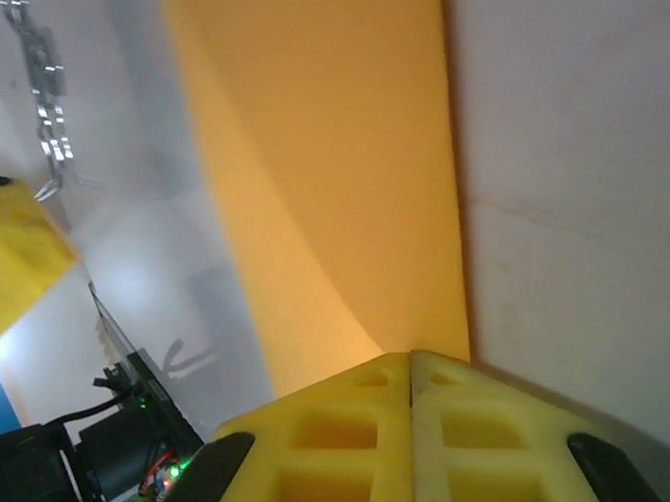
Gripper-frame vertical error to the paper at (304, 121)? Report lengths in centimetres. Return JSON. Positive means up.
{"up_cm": 4.2}
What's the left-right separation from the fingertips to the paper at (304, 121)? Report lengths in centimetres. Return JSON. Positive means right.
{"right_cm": -2.1}
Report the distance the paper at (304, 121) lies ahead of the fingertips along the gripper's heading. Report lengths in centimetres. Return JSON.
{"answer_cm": 2.4}
